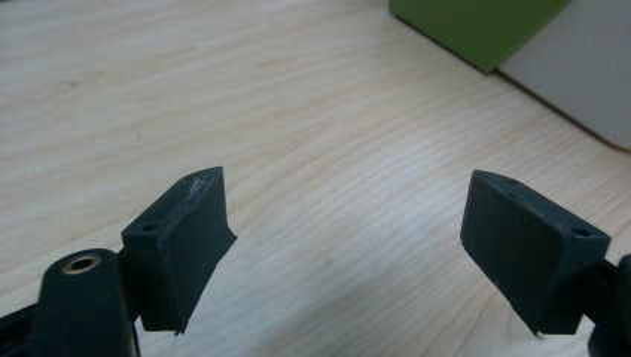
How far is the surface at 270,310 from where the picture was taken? About 0.134 m
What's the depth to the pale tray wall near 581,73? About 0.183 m
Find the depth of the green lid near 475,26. About 0.221 m
